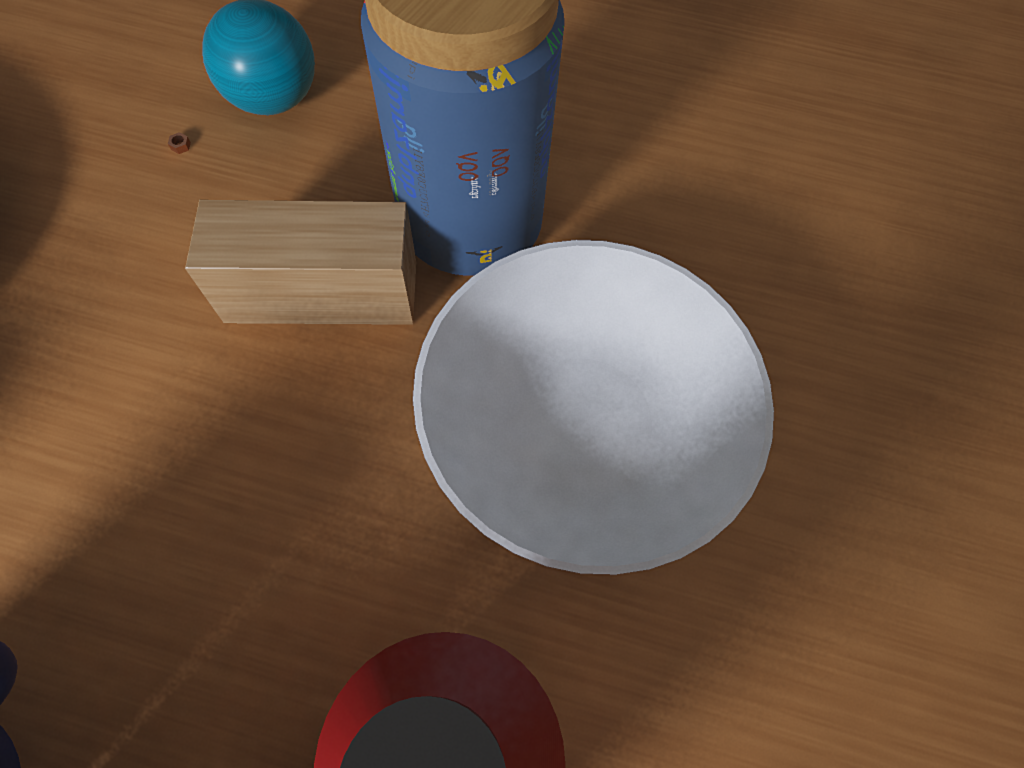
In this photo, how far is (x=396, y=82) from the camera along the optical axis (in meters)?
0.26

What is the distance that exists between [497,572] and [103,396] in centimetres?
20.1

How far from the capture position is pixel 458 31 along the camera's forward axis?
9.22 inches

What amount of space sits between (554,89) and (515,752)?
234mm

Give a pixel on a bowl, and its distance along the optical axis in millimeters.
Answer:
(593, 407), 334 millimeters

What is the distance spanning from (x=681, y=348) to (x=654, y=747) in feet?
0.56

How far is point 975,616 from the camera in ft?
1.00

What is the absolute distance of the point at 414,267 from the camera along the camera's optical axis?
0.36 m

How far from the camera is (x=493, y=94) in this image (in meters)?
0.25

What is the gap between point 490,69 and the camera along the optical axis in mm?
249

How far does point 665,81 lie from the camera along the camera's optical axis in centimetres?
42.3

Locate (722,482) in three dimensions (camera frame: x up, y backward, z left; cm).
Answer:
(-4.1, -29.8, -8.8)

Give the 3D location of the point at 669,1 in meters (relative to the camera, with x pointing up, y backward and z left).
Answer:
(0.241, -0.451, -0.099)

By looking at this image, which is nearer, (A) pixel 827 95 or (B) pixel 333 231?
(B) pixel 333 231

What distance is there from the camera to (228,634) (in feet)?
0.96

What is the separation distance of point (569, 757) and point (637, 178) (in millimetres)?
287

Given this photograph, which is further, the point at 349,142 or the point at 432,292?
the point at 349,142

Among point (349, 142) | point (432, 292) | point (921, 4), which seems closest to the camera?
point (432, 292)

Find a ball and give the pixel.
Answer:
(258,56)
